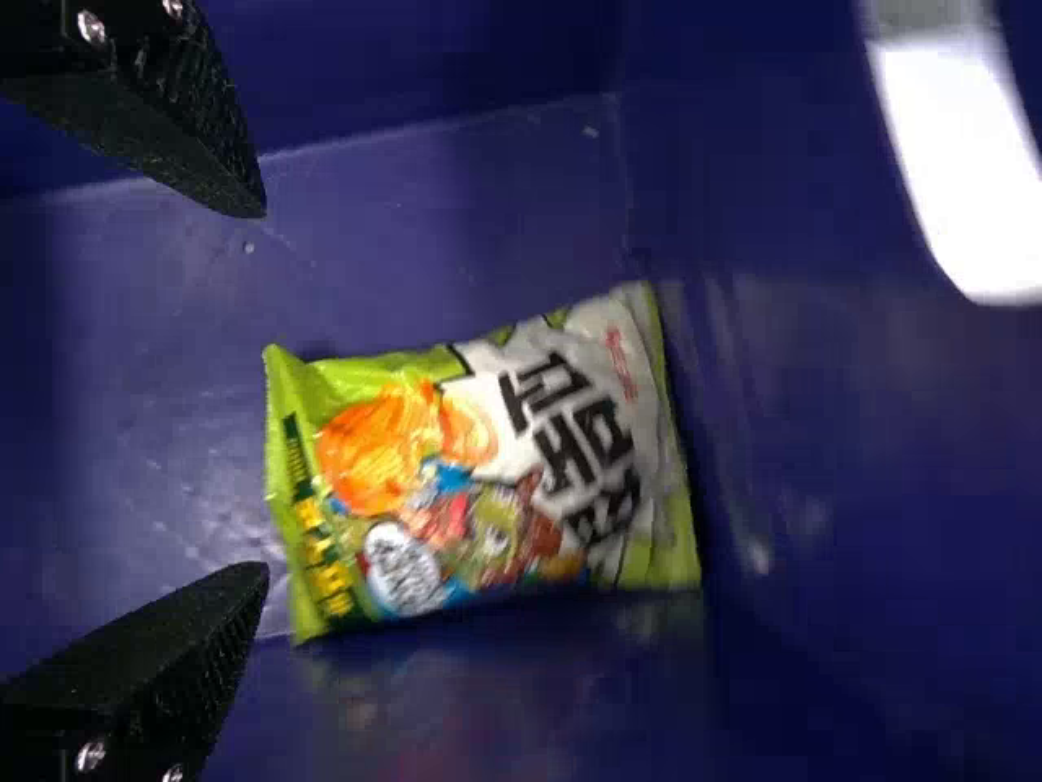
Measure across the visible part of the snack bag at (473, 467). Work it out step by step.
Actual span ≈ 22.8 cm
Endpoints: (269, 502), (674, 433)
Apparent span = sqrt((674 - 269)^2 + (502 - 433)^2) = 411 px
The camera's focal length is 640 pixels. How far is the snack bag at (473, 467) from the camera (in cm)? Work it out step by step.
Depth = focal length * actual span / apparent span = 640 * 22.8 / 411 = 35.5 cm
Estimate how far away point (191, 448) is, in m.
0.40
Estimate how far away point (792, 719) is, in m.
0.22
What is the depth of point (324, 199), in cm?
40.8
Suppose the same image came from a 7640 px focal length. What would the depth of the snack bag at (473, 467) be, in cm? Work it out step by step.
Depth = focal length * actual span / apparent span = 7640 * 22.8 / 411 = 423.8 cm
